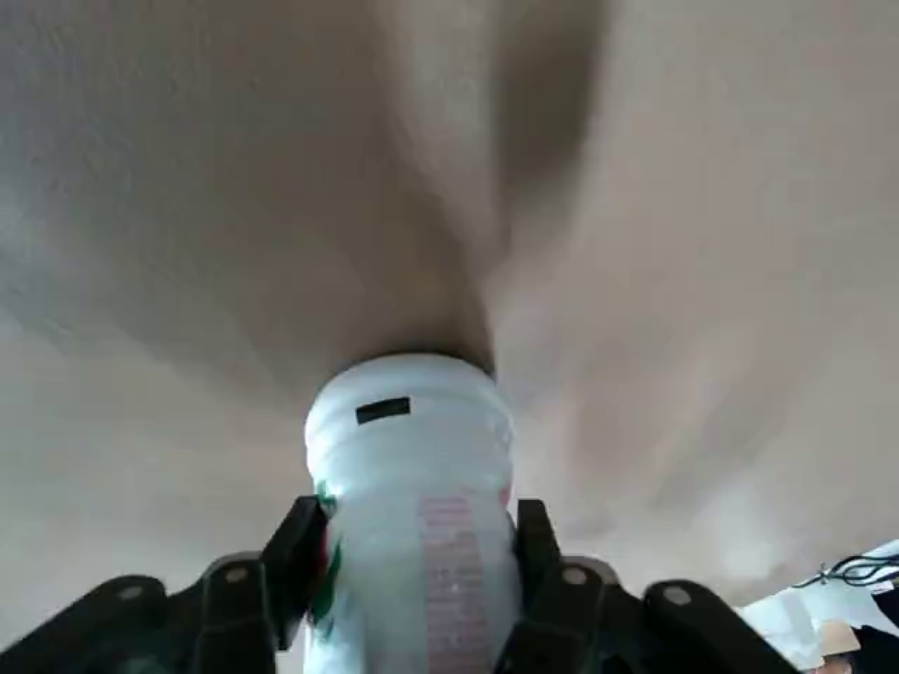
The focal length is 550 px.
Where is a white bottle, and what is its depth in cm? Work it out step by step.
Position in the image: (410, 431)
Opposite edges: (330, 514), (506, 514)
Size in the image = 506 - 330 = 176 px
Actual size ≈ 4.2 cm
Depth = focal length × actual size / size in the image = 550 × 4.2 / 176 = 13.1 cm
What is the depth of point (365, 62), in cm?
8.6
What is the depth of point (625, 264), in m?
0.136
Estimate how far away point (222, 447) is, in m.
0.182
